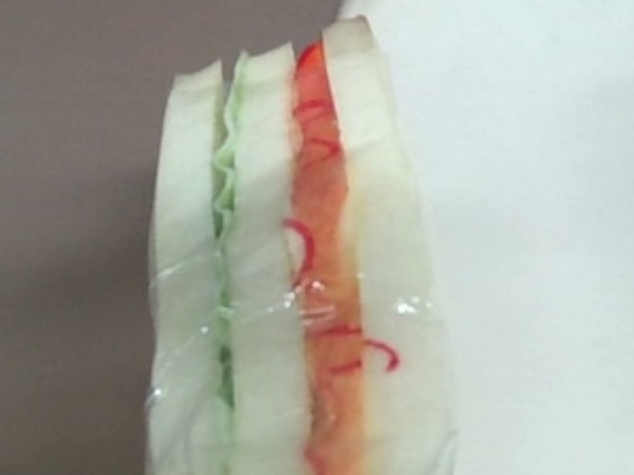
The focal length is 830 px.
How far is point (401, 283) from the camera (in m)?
0.139
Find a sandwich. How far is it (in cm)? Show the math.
Pixel: (300, 338)
Endpoints: (153, 367), (448, 367)
Apparent size = 448 - 153 = 295 px
Actual size: about 4.9 cm
Depth = focal length * actual size / apparent size = 830 * 4.9 / 295 = 13.8 cm
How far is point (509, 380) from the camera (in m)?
0.369
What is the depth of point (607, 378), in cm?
37.0
